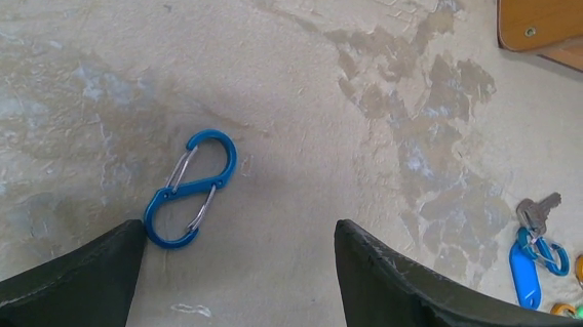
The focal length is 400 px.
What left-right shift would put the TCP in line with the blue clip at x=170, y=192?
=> 2.7 centimetres to the left.
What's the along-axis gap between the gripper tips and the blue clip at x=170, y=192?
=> About 1.7 centimetres.
